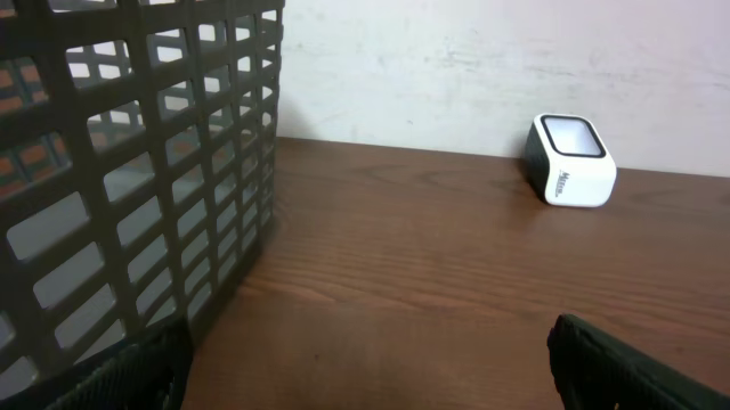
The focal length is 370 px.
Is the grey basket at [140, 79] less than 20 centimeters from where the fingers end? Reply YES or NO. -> YES.
